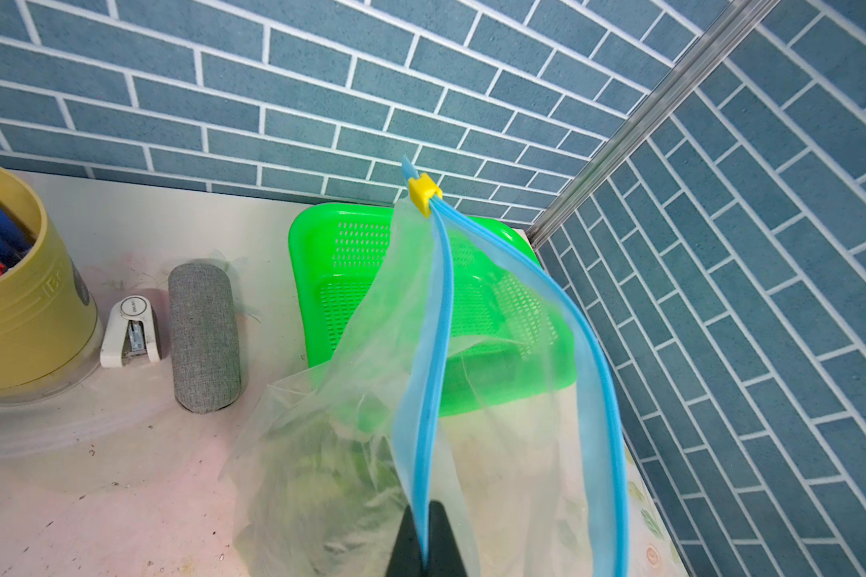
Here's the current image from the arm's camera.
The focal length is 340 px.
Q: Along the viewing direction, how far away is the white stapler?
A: 33.5 centimetres
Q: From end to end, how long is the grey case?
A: 16.1 centimetres
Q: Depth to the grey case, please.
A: 35.0 centimetres
